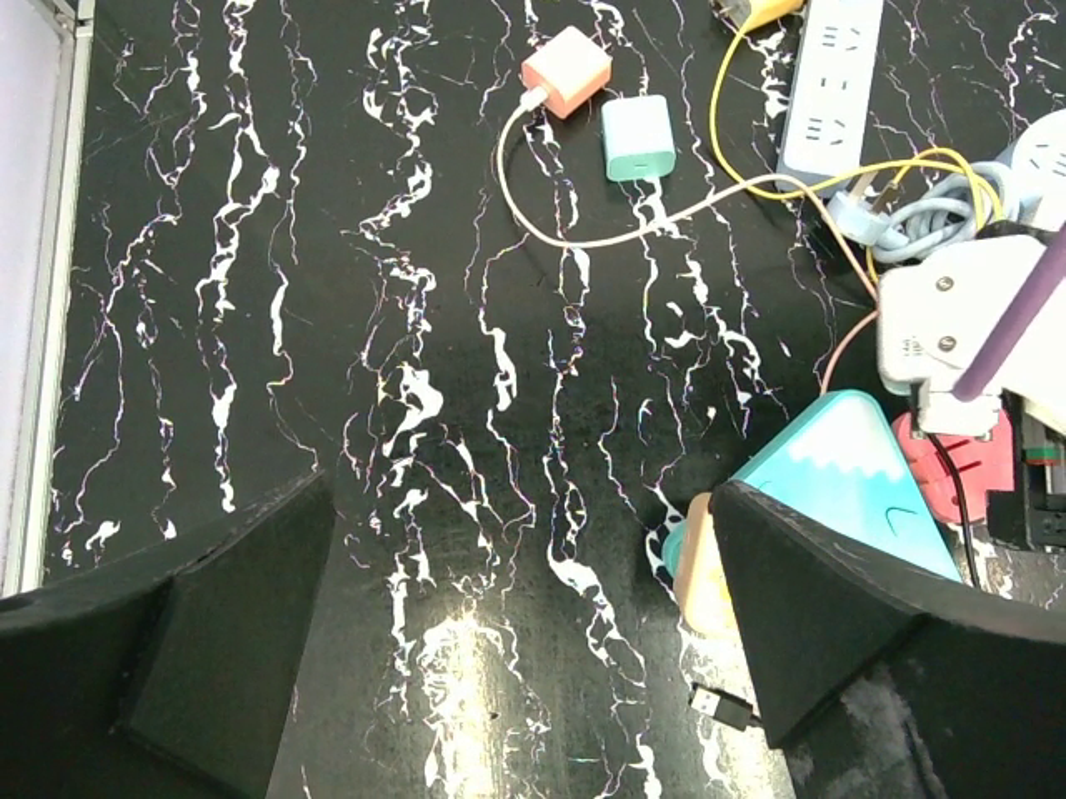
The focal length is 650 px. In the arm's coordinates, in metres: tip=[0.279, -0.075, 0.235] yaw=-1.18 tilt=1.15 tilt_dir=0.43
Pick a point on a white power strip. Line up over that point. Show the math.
White power strip: pixel (841, 29)
Going straight down, the gripper lands at: (561, 551)
Offset right in the picture: about 0.178 m
Offset up in the picture: about 0.322 m
Picture right, in the arm's axes = (cos(yaw), sin(yaw)) = (cos(-1.18), sin(-1.18)) = (0.381, -0.925)
Picture up, in the arm's axes = (-sin(yaw), cos(yaw)) = (0.925, 0.381)
Move = offset right * picture right + offset up * picture up = 0.178 * (0.381, -0.925) + 0.322 * (0.925, 0.381) = (0.366, -0.042) m
Target = tip + move = (0.279, -0.075) + (0.366, -0.042) = (0.645, -0.117) m
Distance to move = sqrt(0.366^2 + (-0.042)^2) = 0.368 m
Already lined up (within 0.02 m)? 0.368 >= 0.02, so no
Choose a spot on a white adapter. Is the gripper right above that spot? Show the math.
White adapter: pixel (1035, 157)
Going straight down, the gripper lands at: (561, 551)
Offset right in the picture: about 0.273 m
Offset up in the picture: about 0.221 m
Picture right, in the arm's axes = (cos(yaw), sin(yaw)) = (cos(-1.18), sin(-1.18)) = (0.381, -0.925)
Picture up, in the arm's axes = (-sin(yaw), cos(yaw)) = (0.925, 0.381)
Move = offset right * picture right + offset up * picture up = 0.273 * (0.381, -0.925) + 0.221 * (0.925, 0.381) = (0.308, -0.168) m
Target = tip + move = (0.279, -0.075) + (0.308, -0.168) = (0.587, -0.243) m
Distance to move = sqrt(0.308^2 + (-0.168)^2) = 0.351 m
Lined up (within 0.02 m)? 0.351 >= 0.02, so no
